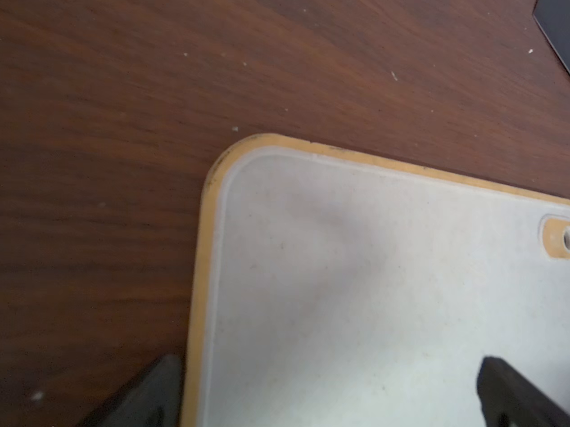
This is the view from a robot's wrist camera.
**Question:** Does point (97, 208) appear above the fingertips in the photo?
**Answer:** yes

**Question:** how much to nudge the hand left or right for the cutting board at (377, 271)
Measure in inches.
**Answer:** right 0.8

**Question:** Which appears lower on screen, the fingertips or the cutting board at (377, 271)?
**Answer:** the fingertips

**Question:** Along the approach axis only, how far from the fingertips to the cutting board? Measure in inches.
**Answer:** 1.6

